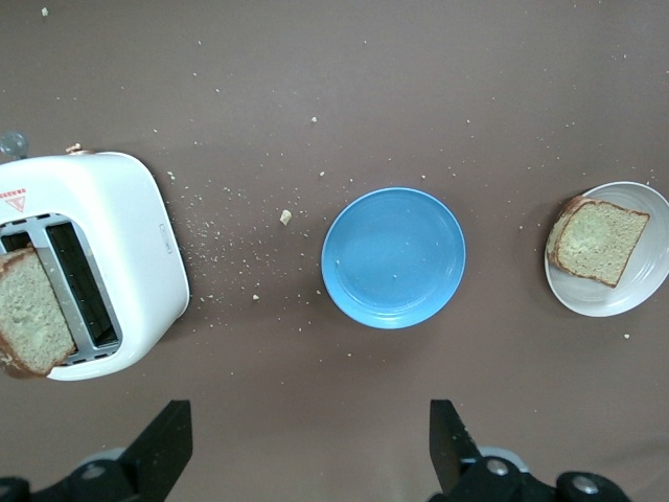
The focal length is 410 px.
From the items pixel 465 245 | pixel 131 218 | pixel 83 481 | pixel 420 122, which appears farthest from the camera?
pixel 465 245

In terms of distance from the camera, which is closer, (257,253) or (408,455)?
(257,253)

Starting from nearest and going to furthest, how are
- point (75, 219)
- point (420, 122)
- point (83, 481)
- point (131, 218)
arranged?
point (83, 481) < point (75, 219) < point (131, 218) < point (420, 122)

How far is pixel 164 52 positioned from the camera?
0.487 metres

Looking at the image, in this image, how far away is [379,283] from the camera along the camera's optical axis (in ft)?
1.884

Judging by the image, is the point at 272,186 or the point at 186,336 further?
the point at 186,336

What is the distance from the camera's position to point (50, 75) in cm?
48.4

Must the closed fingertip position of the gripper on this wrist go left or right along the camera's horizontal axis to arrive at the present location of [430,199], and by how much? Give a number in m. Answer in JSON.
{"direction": "right", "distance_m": 0.131}

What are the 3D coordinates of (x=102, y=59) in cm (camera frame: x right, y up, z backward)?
(-28.3, 23.7, -48.4)

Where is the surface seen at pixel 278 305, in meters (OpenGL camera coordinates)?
(-0.085, -0.072, -0.578)

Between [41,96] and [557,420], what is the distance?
877 mm

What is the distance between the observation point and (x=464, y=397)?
63.8cm

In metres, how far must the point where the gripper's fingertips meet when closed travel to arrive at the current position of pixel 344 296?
0.402

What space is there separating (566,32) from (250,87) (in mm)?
410

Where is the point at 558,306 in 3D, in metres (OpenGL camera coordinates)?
(0.335, -0.078, -0.612)

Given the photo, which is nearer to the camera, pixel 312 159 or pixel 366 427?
pixel 312 159

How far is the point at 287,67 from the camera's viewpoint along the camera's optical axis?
0.502m

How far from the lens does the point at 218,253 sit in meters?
0.553

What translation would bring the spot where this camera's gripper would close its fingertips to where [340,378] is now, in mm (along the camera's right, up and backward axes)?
(14, -123, -449)

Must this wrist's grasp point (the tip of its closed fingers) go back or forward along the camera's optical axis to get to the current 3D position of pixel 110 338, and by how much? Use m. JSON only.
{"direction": "forward", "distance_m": 0.263}

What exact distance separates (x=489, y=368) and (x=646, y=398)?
0.283m

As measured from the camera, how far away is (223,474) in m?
0.642

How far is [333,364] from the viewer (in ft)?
1.992

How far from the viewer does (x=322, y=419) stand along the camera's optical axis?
62.9 cm

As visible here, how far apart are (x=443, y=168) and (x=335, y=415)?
40.4 cm

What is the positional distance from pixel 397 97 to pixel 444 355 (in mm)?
378

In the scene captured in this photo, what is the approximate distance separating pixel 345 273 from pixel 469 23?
358 mm
